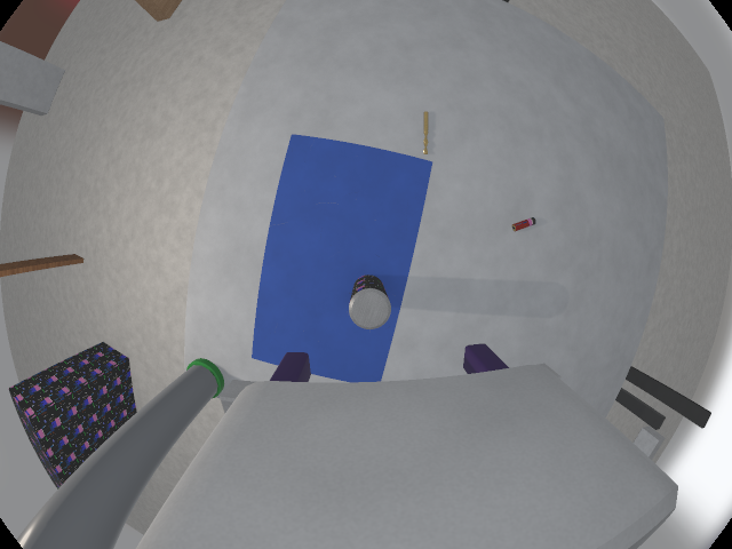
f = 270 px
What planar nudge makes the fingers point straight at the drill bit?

The alignment correction needed for the drill bit in the gripper frame is 95 mm right and 239 mm up.

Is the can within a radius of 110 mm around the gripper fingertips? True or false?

false

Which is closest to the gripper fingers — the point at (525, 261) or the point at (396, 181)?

Looking at the point at (525, 261) and the point at (396, 181), the one closer to the robot's fingers is the point at (396, 181).

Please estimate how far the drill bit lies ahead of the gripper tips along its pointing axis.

The forward offset of the drill bit from the gripper's fingertips along the tool axis is 334 mm.

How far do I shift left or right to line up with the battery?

For the fingers to line up with the battery, the hand should shift 281 mm right.

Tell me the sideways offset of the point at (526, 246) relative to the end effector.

The side-to-side move that centers the gripper on the point at (526, 246) is 297 mm right.

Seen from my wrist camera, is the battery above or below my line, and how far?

The gripper's vertical error to the battery, expressed in its own frame, is 85 mm up.

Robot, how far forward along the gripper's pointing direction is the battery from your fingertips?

The remaining forward travel before the fingers are even with the battery is 321 mm.

